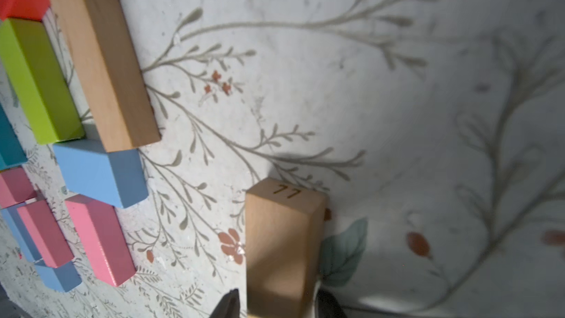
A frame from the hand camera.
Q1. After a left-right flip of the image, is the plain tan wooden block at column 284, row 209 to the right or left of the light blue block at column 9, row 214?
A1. left

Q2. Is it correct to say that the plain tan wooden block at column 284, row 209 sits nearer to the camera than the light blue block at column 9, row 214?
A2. yes

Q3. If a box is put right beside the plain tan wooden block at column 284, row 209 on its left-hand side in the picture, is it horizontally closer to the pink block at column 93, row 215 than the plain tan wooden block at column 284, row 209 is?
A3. yes

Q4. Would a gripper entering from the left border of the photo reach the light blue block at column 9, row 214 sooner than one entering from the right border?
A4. yes

